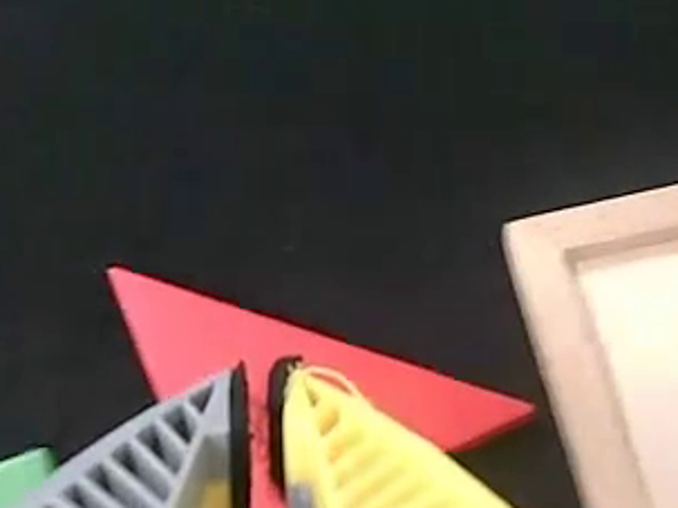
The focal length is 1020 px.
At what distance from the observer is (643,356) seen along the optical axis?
211mm

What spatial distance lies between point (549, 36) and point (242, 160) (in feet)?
0.26

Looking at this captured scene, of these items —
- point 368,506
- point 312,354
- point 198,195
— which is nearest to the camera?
point 368,506

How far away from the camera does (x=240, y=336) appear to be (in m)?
0.20

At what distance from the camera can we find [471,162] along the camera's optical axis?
22.9cm

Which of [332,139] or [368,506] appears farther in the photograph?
[332,139]

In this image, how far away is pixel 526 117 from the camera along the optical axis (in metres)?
0.23

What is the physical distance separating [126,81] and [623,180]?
116mm

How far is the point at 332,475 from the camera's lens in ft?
0.35

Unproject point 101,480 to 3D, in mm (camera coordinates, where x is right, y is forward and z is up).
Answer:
(-24, 103, -23)

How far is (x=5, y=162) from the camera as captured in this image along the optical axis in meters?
0.23

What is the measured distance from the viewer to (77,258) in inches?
8.73

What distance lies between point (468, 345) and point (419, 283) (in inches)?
0.66

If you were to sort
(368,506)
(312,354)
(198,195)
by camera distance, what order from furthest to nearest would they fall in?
1. (198,195)
2. (312,354)
3. (368,506)

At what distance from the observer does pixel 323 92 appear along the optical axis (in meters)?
0.24

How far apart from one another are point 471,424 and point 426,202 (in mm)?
52

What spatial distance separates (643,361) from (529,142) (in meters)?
0.05

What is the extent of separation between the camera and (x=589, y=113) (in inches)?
9.15

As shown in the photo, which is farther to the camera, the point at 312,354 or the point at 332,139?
the point at 332,139

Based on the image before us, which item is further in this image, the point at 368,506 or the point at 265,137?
the point at 265,137

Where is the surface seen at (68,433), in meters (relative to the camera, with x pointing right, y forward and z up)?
(-0.056, 0.207, -0.037)

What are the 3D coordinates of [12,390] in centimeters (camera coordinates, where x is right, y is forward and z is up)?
(-6.8, 21.1, -2.9)

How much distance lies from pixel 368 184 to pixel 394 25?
1.68 inches
